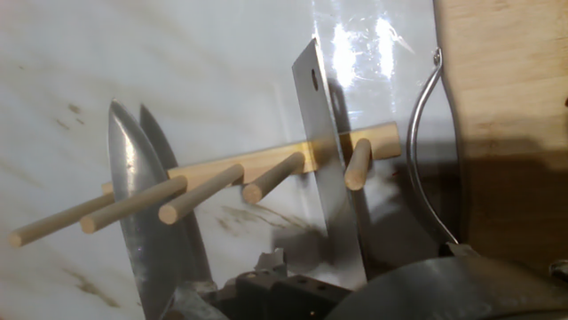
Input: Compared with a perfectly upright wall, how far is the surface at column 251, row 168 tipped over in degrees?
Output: 86
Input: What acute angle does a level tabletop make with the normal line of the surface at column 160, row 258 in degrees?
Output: 51
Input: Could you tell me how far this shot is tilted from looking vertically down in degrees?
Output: 15
